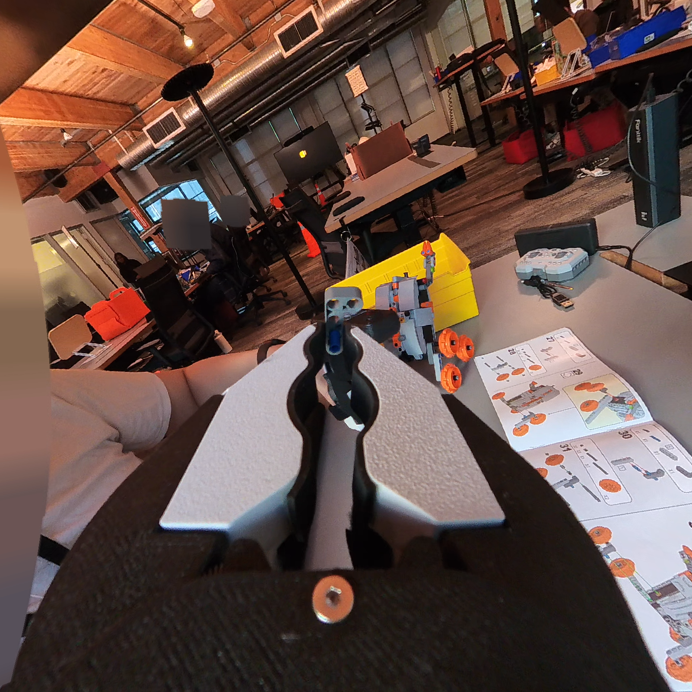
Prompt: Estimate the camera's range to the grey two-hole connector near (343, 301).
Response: Somewhere near 14.0 centimeters.

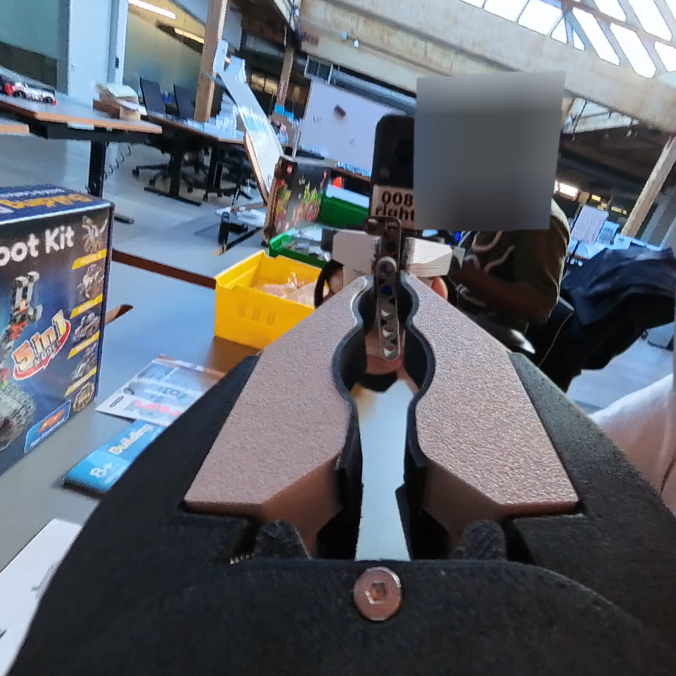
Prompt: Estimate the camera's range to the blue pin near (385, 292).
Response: Somewhere near 14.6 centimeters.

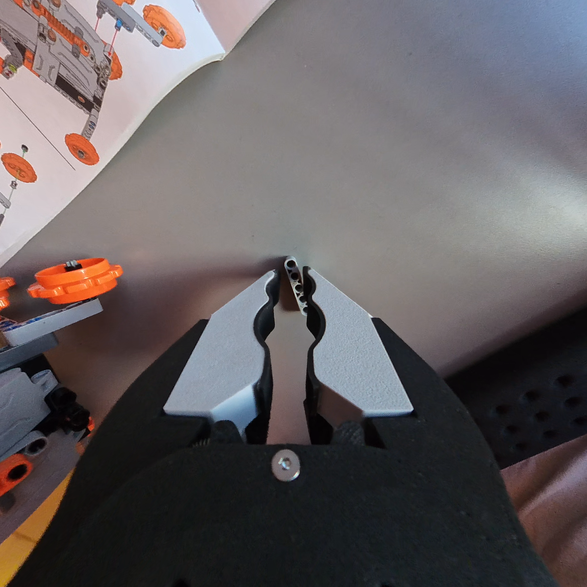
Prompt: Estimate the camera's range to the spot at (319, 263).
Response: Somewhere near 15.6 centimeters.

